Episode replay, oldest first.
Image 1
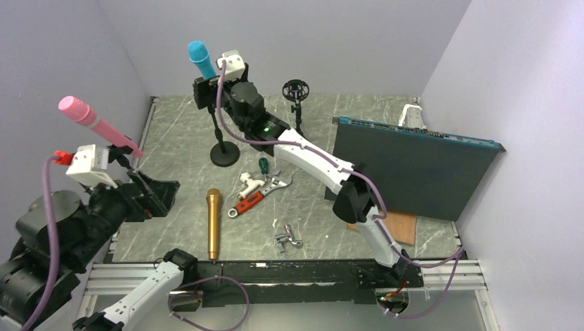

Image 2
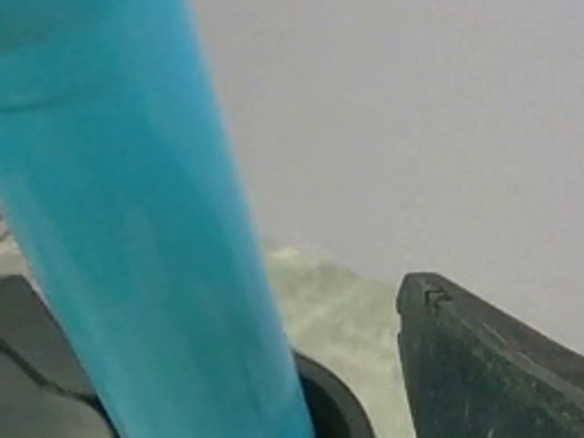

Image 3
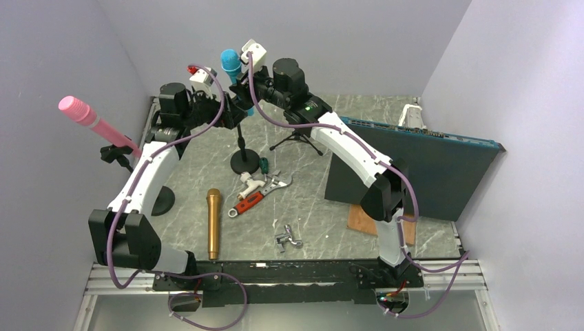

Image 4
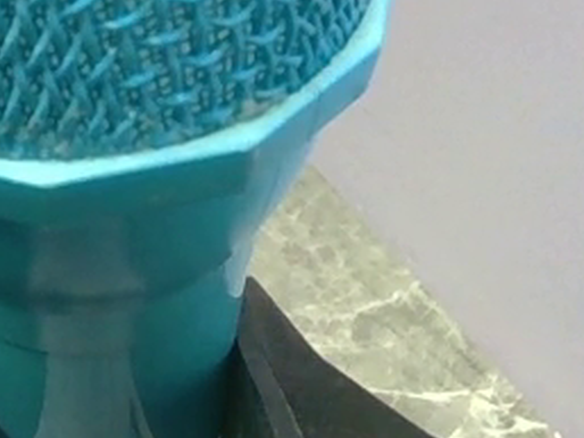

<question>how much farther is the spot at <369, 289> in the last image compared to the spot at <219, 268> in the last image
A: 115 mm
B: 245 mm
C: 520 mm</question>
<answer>C</answer>
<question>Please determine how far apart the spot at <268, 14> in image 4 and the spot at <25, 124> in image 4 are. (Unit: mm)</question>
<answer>20 mm</answer>
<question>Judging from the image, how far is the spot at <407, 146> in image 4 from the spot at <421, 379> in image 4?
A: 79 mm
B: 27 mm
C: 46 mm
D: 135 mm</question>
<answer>D</answer>
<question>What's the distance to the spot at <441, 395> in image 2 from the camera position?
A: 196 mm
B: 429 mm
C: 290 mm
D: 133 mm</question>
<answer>D</answer>
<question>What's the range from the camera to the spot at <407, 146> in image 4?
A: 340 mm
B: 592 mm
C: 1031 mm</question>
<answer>B</answer>
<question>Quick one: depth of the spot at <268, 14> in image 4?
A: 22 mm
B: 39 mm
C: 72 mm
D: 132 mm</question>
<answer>C</answer>
